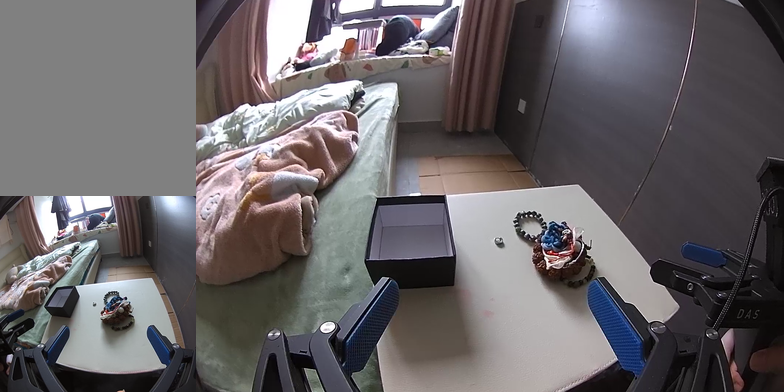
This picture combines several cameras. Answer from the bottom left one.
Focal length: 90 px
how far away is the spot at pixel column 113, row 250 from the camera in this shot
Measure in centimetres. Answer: I'd estimate 169.6 cm.
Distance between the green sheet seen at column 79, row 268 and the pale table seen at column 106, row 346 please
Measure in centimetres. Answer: Around 62.5 cm, point to point.
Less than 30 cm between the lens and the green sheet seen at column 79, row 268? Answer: No.
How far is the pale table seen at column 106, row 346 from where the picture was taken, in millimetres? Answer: That's 219 mm.
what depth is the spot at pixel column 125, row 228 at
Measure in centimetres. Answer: That's 122.6 cm.
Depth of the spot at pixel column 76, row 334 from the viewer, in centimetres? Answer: 26.9 cm from the camera.
